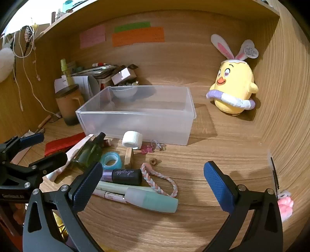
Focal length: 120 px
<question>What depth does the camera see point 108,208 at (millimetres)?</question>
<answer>144 mm</answer>
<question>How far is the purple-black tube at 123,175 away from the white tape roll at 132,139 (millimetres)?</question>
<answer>72 mm</answer>
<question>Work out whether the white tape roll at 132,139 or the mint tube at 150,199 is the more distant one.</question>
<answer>The white tape roll</answer>
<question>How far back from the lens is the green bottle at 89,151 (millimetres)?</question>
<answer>193 mm</answer>
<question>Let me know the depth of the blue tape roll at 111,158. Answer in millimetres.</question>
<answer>219 mm</answer>
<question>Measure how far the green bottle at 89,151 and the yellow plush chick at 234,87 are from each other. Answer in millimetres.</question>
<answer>376 mm</answer>
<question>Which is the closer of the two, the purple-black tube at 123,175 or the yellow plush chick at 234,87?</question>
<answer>The purple-black tube</answer>
